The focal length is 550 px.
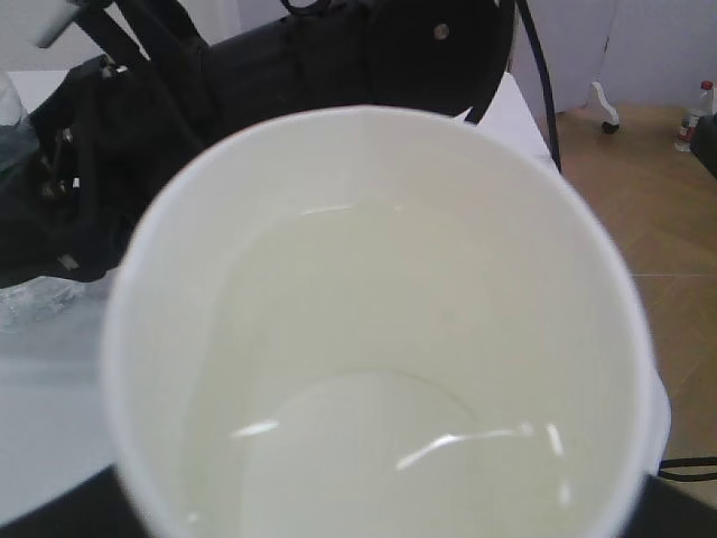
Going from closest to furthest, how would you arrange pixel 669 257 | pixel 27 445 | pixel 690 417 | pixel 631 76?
1. pixel 27 445
2. pixel 690 417
3. pixel 669 257
4. pixel 631 76

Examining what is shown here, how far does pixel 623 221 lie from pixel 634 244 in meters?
0.098

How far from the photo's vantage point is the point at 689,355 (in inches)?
44.99

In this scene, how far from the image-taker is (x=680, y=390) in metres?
1.081

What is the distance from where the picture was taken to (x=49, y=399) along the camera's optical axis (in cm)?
24.0

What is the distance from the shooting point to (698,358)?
3.728 ft

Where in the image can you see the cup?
(381, 325)

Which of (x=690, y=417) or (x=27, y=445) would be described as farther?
(x=690, y=417)

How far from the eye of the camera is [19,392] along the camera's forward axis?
0.243 meters

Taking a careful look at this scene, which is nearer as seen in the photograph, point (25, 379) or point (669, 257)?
point (25, 379)

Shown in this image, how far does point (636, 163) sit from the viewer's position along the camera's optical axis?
171.6 centimetres

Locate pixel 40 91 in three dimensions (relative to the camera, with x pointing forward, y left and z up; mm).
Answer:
(499, 285, 143)

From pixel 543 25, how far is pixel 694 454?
3.683 feet

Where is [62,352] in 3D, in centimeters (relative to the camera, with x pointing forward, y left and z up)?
(26.1, 13.9, -4.8)

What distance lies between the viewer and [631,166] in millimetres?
1700

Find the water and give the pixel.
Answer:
[370, 438]

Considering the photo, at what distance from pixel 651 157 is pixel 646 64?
296 mm

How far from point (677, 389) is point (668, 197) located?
0.692 m

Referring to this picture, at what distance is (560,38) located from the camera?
1568 mm
